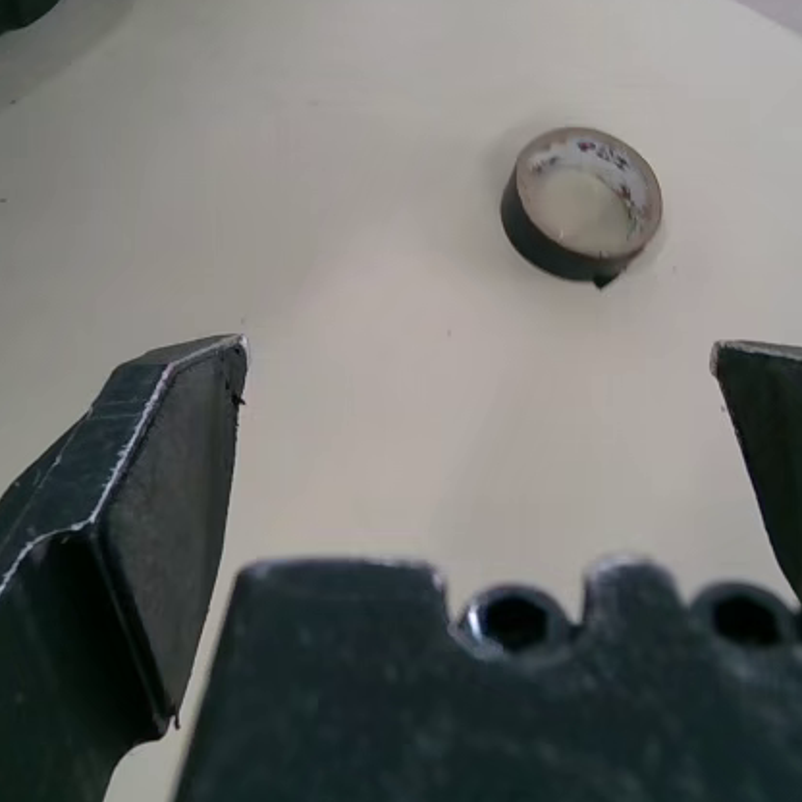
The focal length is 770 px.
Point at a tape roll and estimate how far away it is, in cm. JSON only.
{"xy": [581, 199], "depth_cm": 27.0}
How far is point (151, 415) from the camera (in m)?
0.070
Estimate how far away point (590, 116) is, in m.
0.290
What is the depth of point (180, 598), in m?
0.072
